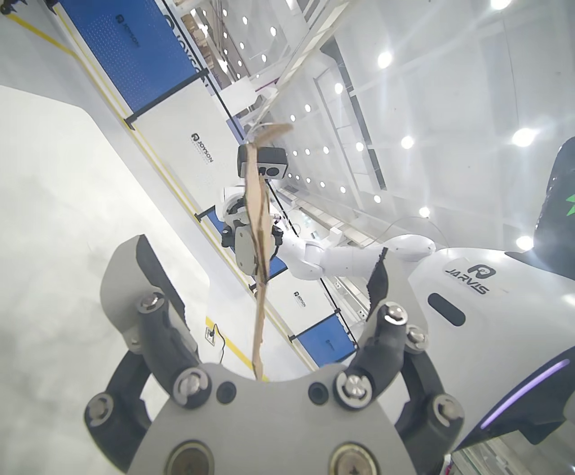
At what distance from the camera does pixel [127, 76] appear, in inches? The camera is 92.7 in from pixel [127, 76].
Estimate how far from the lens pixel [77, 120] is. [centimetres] It's about 45.6 cm away.
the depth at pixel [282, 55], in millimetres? Depth: 5541 mm.
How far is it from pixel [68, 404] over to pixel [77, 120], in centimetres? approx 56.8 cm
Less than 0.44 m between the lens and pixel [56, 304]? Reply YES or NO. YES
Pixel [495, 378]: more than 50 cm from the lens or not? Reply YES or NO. NO
